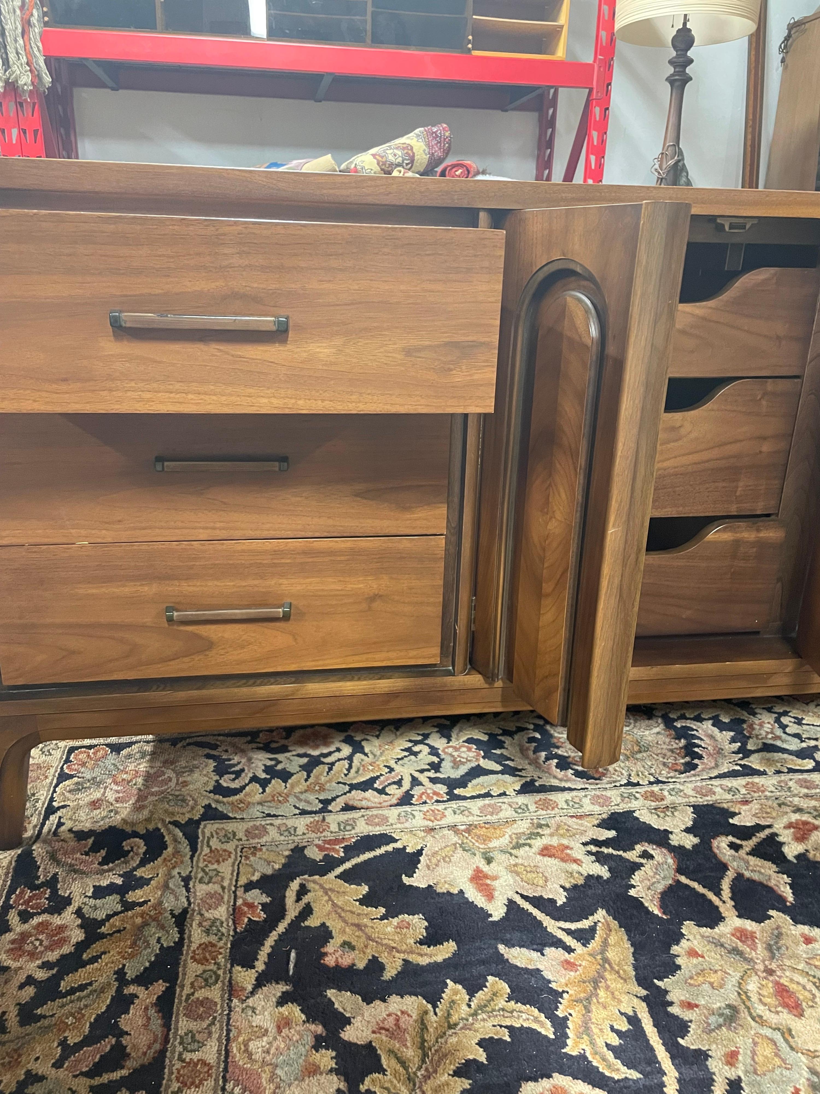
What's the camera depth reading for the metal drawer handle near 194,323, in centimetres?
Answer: 76.6
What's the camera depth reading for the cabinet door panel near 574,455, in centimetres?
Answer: 82.9
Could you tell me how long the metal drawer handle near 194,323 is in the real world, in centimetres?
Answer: 14.5
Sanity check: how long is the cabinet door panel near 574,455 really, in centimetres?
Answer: 49.1
